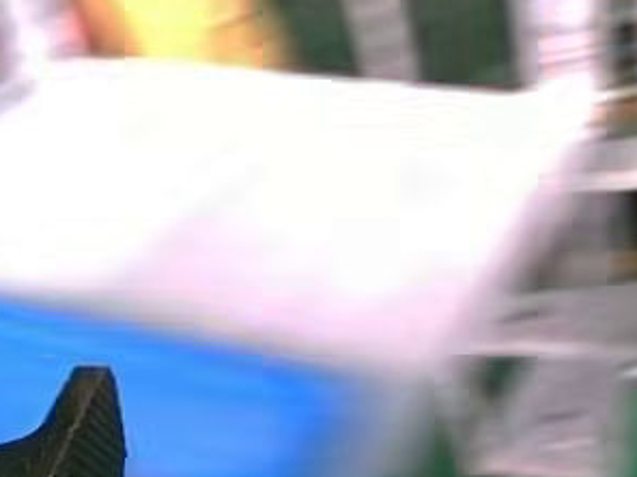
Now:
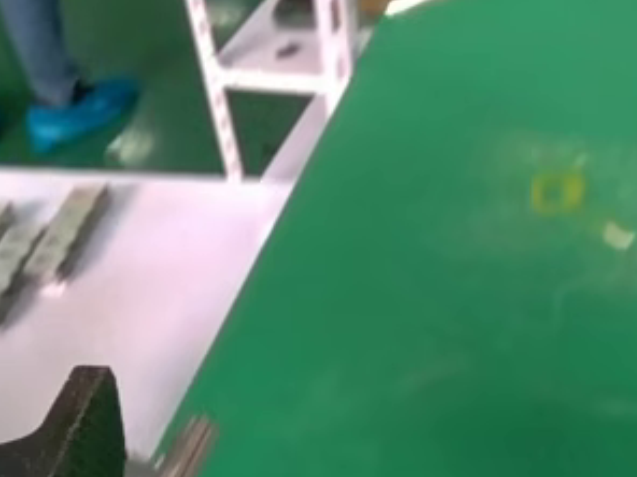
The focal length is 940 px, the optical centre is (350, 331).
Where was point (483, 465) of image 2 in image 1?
out of view
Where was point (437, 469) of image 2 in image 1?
out of view
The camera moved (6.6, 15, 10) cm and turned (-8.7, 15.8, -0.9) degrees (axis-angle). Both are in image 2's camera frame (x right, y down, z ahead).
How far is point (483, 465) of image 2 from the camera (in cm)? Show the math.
Same point in image 1: out of view, so can't triangulate
Estimated depth ≈ 41.1 cm
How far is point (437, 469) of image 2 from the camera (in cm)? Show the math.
Same point in image 1: out of view, so can't triangulate
Estimated depth ≈ 41.2 cm
